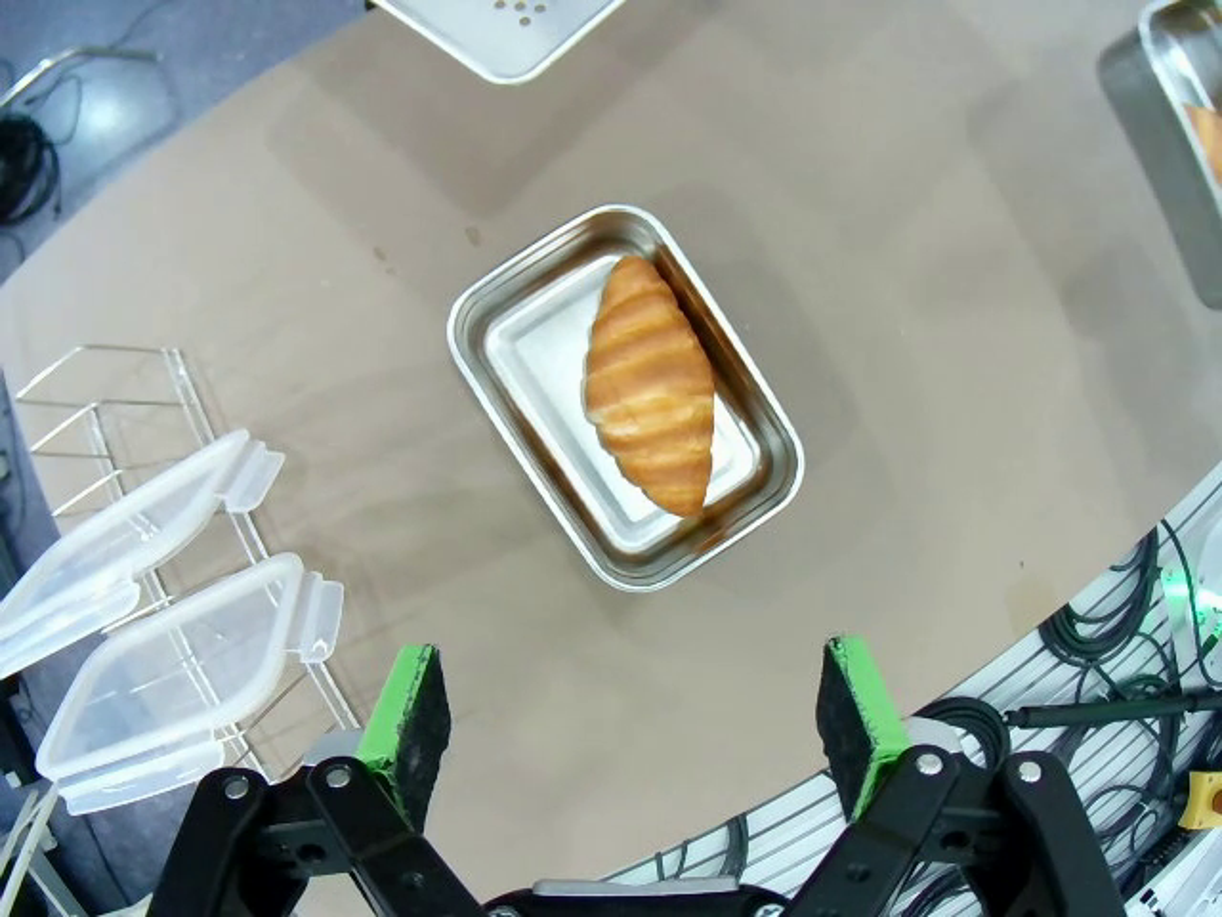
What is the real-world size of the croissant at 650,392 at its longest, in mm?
119
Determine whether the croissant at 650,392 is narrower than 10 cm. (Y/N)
Y
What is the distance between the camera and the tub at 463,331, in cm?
36.5
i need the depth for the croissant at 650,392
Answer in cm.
35.7
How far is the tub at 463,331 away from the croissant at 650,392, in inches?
4.2
